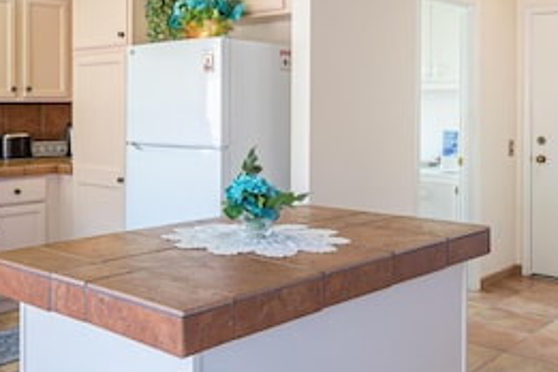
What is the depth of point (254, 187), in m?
1.988
